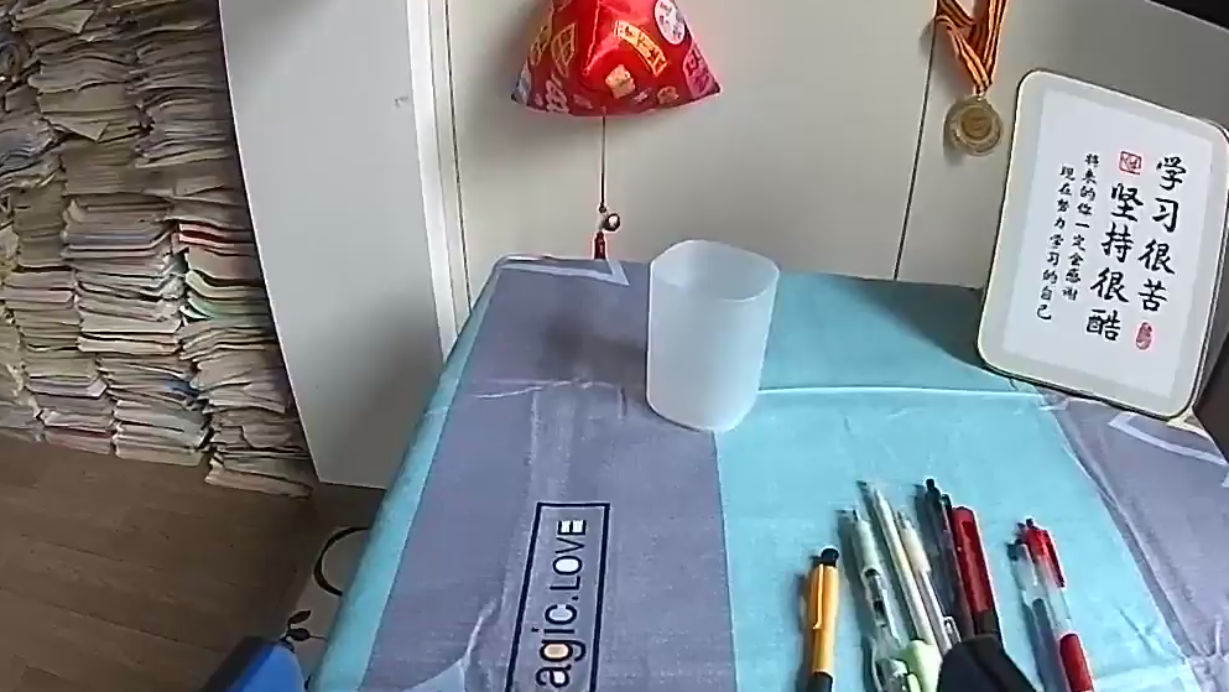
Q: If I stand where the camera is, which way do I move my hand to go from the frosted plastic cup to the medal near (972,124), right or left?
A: Right
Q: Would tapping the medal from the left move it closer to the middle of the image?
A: No
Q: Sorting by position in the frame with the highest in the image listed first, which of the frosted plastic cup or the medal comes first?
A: The medal
